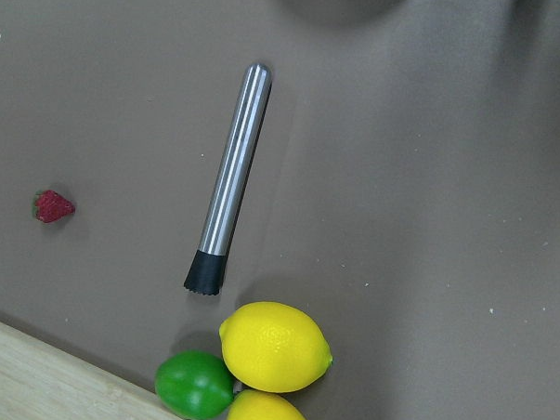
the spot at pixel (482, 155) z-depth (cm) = 34.3
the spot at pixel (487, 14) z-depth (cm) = 34.6
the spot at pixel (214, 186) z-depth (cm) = 39.8
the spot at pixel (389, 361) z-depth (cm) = 35.5
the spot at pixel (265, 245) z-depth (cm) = 38.5
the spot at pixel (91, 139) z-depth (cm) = 43.5
